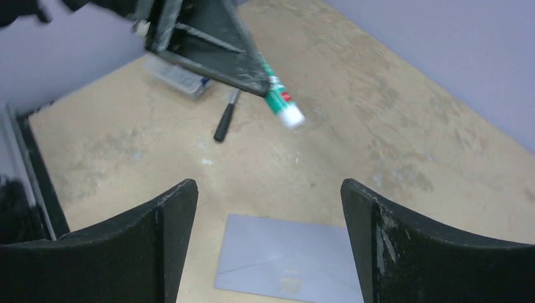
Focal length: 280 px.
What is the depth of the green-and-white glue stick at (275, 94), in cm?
22.2
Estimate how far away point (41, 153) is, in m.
0.525
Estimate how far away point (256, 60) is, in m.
0.203
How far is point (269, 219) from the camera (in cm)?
43.9
